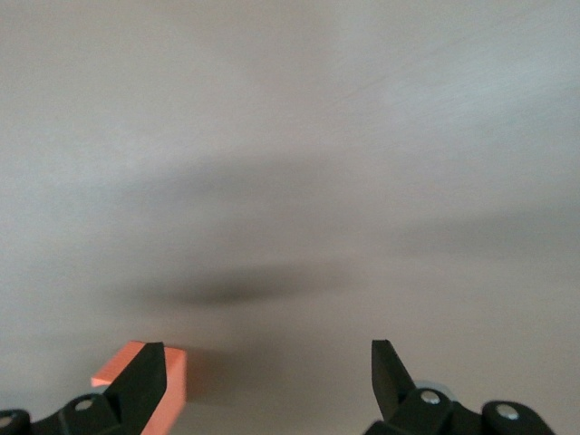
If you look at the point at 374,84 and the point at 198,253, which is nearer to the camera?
the point at 374,84

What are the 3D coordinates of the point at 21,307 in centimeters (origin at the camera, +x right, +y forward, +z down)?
(-27.5, 35.2, 9.0)

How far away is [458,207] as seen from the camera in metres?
0.275

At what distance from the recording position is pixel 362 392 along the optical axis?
0.325 meters

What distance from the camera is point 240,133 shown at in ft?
0.940

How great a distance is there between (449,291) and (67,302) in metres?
0.357

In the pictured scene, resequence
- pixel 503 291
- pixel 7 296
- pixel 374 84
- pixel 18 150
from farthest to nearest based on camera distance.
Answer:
pixel 7 296, pixel 18 150, pixel 503 291, pixel 374 84

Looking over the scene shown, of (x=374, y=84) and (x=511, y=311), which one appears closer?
(x=374, y=84)

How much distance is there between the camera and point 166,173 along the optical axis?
29.9 cm

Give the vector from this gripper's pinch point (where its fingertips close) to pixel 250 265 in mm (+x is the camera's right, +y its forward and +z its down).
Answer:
(-26, 148, -19)

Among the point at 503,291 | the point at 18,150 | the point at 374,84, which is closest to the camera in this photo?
the point at 374,84

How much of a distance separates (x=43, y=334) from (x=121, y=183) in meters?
0.191

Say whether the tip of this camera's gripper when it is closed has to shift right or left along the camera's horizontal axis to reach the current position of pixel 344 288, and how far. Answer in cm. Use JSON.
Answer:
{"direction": "right", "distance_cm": 5.6}

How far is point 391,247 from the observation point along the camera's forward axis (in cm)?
29.1

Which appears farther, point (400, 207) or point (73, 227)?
point (73, 227)

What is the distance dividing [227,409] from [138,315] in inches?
5.04

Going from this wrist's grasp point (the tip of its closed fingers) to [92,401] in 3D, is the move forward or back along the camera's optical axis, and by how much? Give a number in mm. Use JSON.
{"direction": "back", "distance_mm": 59}

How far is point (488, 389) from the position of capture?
306 mm

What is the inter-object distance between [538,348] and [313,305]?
0.192 metres

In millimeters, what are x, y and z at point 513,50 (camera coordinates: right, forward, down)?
(156, 245, -119)

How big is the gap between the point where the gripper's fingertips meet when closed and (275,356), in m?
0.178

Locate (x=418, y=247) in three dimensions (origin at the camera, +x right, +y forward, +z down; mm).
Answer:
(103, 287, 24)

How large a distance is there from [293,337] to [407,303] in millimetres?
107

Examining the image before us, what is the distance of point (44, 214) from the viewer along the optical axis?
0.324 metres

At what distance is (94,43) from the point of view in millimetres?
282

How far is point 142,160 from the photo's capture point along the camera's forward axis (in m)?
0.298

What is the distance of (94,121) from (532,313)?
0.399 meters
